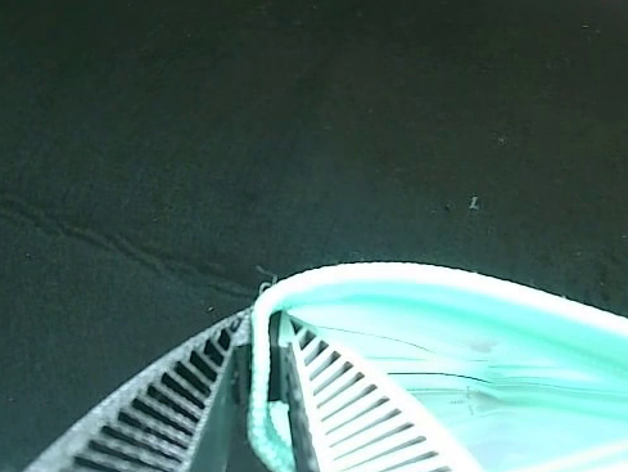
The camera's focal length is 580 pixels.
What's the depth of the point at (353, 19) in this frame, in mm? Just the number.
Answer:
362
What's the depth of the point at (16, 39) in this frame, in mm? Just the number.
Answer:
360
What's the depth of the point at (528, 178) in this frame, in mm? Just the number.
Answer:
325
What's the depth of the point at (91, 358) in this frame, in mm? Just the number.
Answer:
296
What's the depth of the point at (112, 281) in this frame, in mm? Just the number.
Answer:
309
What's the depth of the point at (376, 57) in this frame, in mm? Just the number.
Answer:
353
